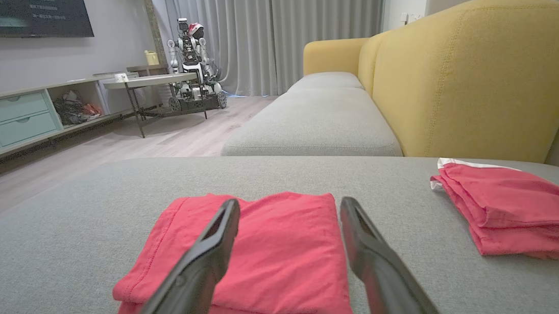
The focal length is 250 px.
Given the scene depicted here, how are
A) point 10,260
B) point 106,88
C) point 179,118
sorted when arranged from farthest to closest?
point 179,118 → point 106,88 → point 10,260

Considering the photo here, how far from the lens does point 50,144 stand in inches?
88.83

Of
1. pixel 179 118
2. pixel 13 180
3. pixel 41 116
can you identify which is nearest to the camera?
pixel 13 180

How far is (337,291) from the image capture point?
0.668ft

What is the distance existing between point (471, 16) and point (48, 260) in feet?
2.75

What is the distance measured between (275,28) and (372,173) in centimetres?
370.5

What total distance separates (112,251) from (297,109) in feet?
2.70

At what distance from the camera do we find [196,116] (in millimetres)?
2844

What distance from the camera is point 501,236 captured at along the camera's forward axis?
0.24 metres

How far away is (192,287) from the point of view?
68mm

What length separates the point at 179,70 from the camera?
9.773 ft

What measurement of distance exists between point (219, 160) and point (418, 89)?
53.2 centimetres

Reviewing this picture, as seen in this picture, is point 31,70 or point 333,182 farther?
point 31,70

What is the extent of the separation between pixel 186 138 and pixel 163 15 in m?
2.46

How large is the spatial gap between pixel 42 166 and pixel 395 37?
2316mm

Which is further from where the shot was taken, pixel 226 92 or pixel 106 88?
pixel 226 92

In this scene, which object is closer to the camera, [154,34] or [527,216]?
[527,216]

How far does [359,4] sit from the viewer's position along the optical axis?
3356 mm

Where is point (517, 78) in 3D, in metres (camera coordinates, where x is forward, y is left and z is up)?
(0.518, -0.498, 0.165)

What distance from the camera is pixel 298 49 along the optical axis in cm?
368.8

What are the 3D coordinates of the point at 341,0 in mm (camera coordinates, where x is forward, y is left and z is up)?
(3387, -790, 1995)

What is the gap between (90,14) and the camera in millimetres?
2650

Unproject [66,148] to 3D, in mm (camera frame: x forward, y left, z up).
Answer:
(2112, 1771, 74)
